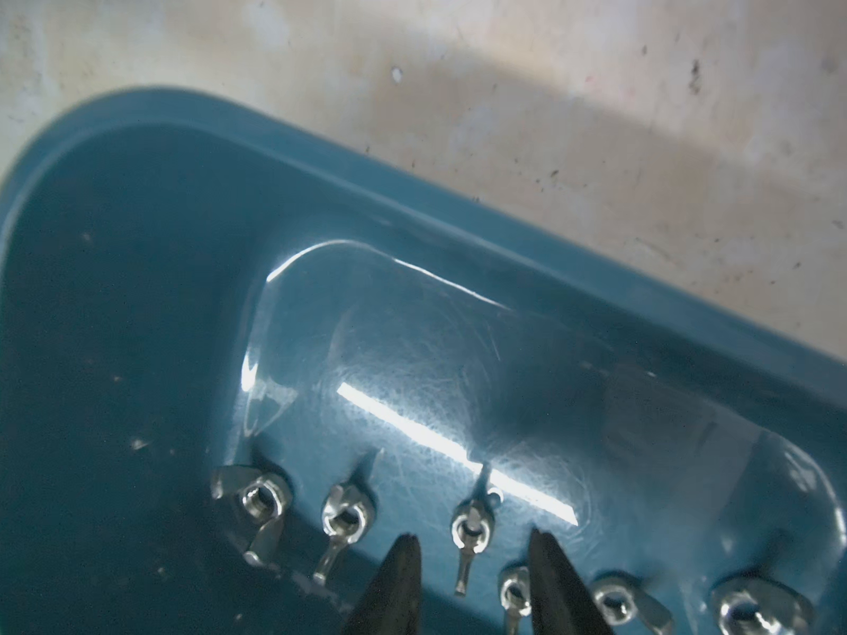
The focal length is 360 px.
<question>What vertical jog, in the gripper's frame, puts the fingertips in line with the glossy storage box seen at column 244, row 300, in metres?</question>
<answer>up by 0.041 metres</answer>
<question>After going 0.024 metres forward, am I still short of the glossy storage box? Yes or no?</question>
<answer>yes</answer>
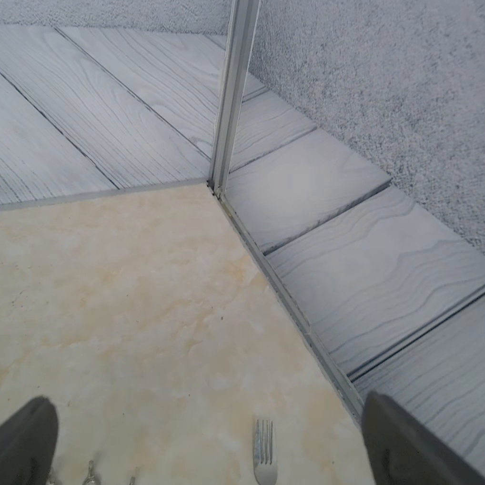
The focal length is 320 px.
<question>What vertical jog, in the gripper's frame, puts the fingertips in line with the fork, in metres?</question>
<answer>down by 0.249 metres</answer>
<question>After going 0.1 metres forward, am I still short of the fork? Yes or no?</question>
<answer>yes</answer>
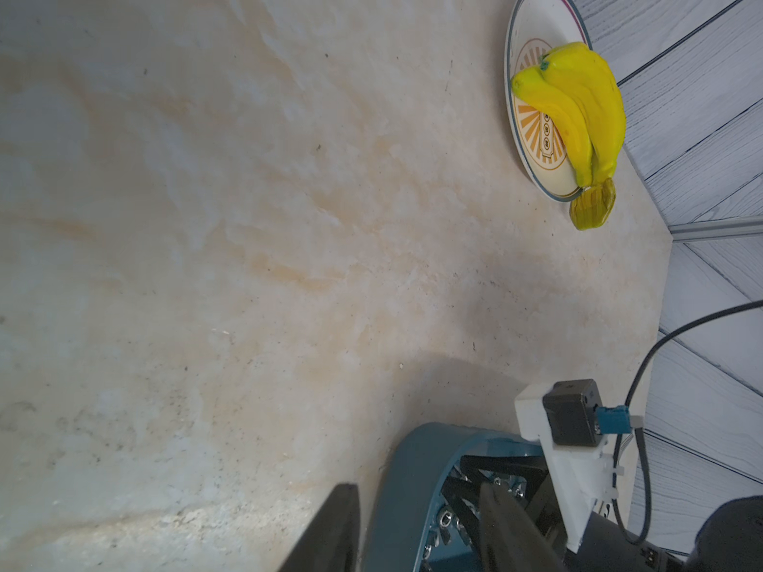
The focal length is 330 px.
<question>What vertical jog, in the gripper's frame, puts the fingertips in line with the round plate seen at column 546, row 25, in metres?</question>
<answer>up by 0.180 metres</answer>
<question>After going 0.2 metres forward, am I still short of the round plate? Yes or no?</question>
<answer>yes</answer>
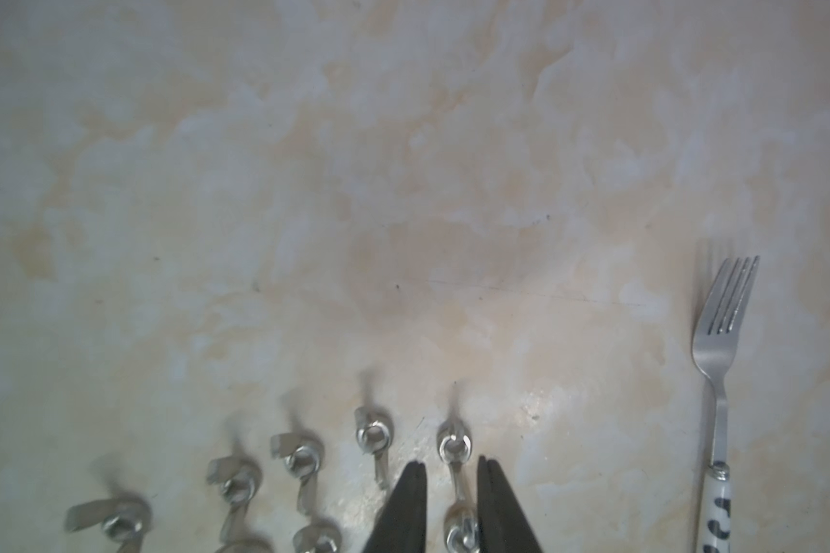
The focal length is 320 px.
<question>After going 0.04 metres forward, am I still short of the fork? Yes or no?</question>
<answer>yes</answer>
